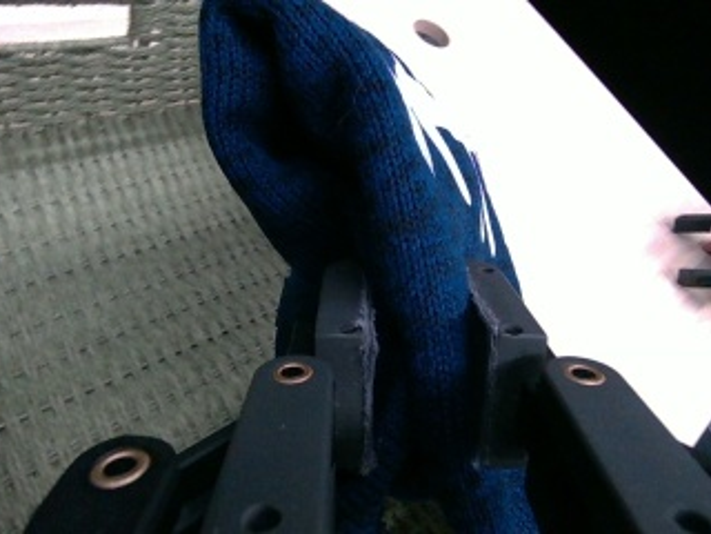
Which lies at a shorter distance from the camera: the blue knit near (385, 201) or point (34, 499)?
the blue knit near (385, 201)
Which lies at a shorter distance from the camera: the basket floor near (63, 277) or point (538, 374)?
point (538, 374)
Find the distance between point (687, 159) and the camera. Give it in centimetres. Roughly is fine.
84 cm
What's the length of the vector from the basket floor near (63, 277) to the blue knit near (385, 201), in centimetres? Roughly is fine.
28 cm
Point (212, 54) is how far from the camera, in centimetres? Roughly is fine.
10 cm
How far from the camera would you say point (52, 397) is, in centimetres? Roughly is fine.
27 cm
